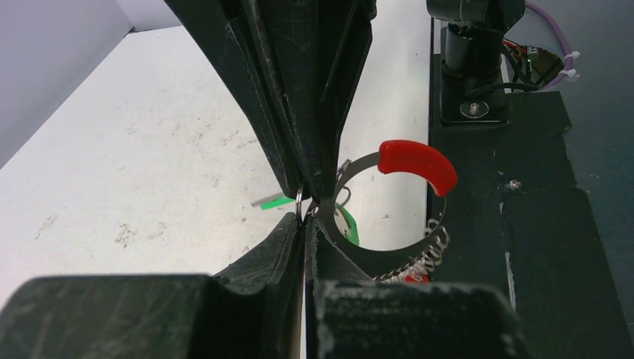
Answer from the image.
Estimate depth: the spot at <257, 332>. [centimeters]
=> Approximately 5.2cm
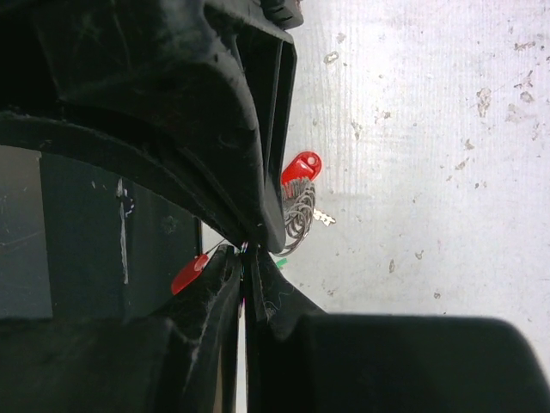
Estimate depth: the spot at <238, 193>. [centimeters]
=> Approximately 10.7cm
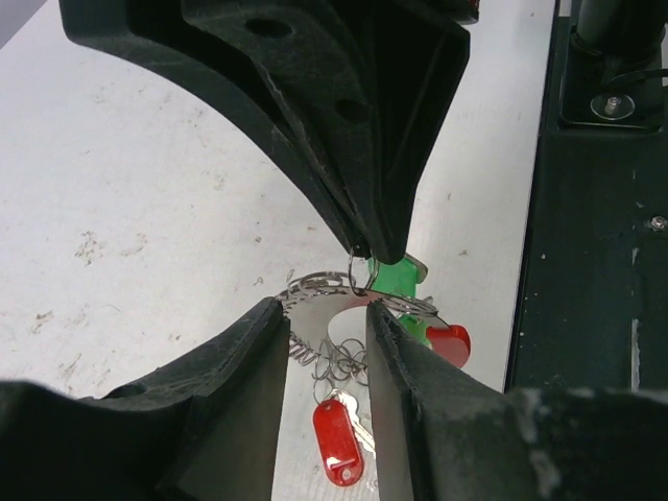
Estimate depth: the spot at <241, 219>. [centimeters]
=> Approximately 37.2cm
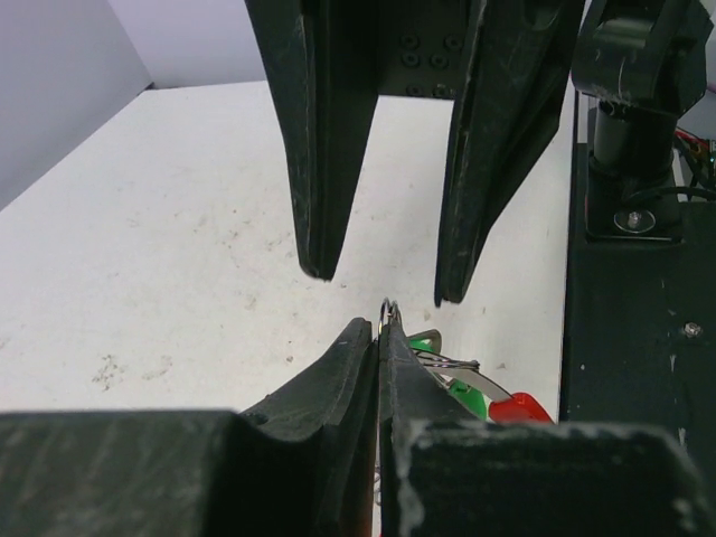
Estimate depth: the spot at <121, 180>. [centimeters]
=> Approximately 64.3cm
